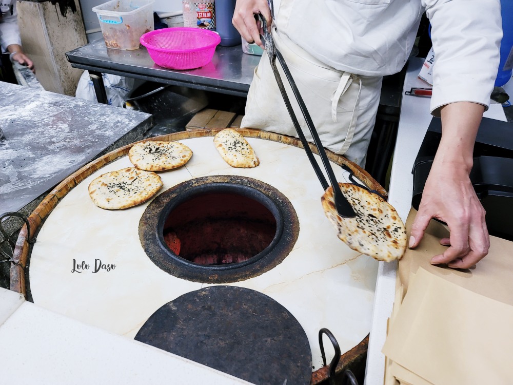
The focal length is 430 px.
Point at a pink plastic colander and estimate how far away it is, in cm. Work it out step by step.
Location: (180, 47)
Edge pixels: (140, 43), (214, 47)
Span in the image = sqrt((214 - 140)**2 + (47 - 43)**2) = 74 px
Actual span ~ 29.6 cm
Depth = focal length * actual span / span in the image = 430 * 29.6 / 74 = 172.0 cm
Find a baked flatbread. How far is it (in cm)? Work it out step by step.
Location: (368, 223)
Edge pixels: (327, 189), (403, 253)
Span in the image = sqrt((403 - 327)**2 + (253 - 189)**2) = 99 px
Actual span ~ 17.8 cm
Depth = focal length * actual span / span in the image = 430 * 17.8 / 99 = 77.3 cm
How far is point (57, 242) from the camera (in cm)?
84.2
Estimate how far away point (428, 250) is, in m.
0.737
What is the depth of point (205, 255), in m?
1.311
